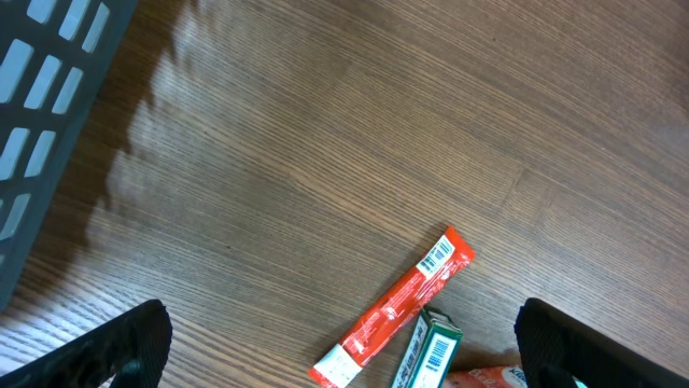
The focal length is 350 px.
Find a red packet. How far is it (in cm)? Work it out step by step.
Position in the image: (450, 254)
Edges: (379, 298), (404, 323)
Size in pixels = √((404 - 379)² + (323 - 298)²) = 35 px
Actual size ≈ 2.7 cm
Distance from the camera = focal length · actual size / size in pixels = 350 · 2.7 / 35 = 27.0 cm
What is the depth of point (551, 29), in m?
0.28
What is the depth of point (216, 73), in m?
0.24
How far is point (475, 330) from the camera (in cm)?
28.9
